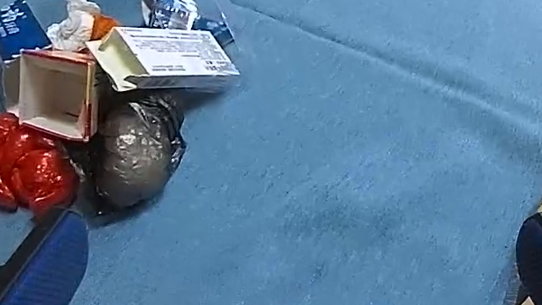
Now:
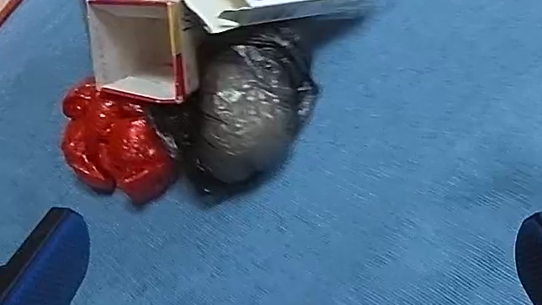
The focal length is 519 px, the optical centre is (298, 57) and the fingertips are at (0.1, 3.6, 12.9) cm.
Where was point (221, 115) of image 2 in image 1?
[121, 153]
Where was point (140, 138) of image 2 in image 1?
[50, 166]
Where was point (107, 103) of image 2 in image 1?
[23, 135]
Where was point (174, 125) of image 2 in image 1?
[78, 158]
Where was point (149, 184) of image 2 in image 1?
[54, 204]
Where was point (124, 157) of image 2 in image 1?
[37, 181]
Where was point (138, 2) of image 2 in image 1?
[62, 59]
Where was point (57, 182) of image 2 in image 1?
out of view
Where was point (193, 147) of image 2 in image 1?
[95, 177]
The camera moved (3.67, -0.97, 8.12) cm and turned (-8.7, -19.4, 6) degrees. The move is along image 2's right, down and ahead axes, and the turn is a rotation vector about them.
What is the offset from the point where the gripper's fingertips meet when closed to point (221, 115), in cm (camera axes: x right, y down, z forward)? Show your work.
In image 1: (121, 153)
Lens distortion: too large to triangulate
Depth ≈ 23.0 cm
Right of the camera = (x - centre x) * depth / focal length = (221 - 298) * 23.0 / 519 = -3.4 cm
Down from the camera = (y - centre y) * depth / focal length = (115 - 57) * 23.0 / 519 = 2.6 cm
From the fingertips = (right, down, depth) - fingertips = (-3.4, 2.6, 23.0) - (0.1, 3.6, 12.9) = (-3.5, -1.0, 10.1) cm
Between the fingers? no
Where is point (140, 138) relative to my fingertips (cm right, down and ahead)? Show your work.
In image 1: (50, 166)
Lens distortion: too large to triangulate
Depth ≈ 24.7 cm
Right of the camera ≈ -7.9 cm
Down from the camera ≈ 4.0 cm
From the fingertips = (right, down, depth) - fingertips = (-7.9, 4.0, 24.7) - (0.1, 3.6, 12.9) = (-8.0, 0.4, 11.8) cm
Between the fingers? no
